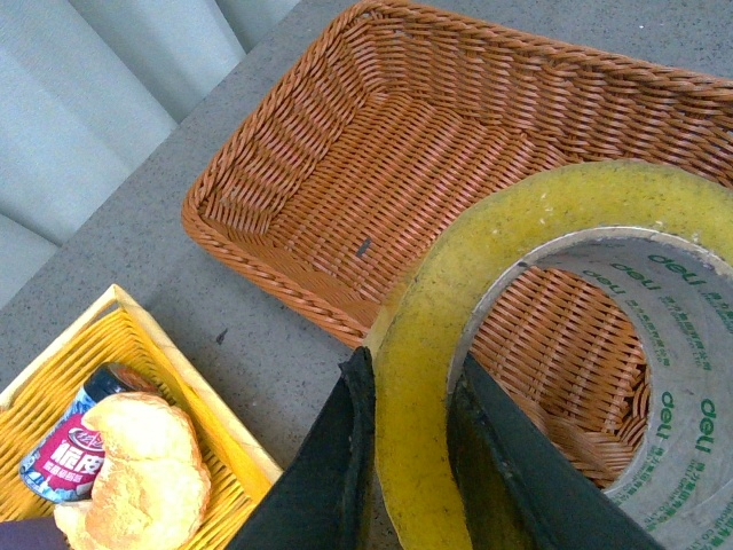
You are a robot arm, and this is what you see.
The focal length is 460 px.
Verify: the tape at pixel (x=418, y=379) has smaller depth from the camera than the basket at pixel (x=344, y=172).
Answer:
yes
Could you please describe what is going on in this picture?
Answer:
Dark gripper fingers hold a large roll of yellowish tape with "deli" printed inside its core, above a brown woven basket. At the lower left, a yellow container with a pale rim holds a pale tan, irregularly shaped item, a packaged item with a colourful label, and part of something dark. Everything rests on a grey surface, with pale, curtain-like folds at the upper left.
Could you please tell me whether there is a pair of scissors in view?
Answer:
No, there are no scissors to be seen in the photo.
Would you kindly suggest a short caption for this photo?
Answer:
A gripper holds a roll of tape over a woven basket.
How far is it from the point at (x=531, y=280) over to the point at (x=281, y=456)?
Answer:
It's about 19.5 centimetres.
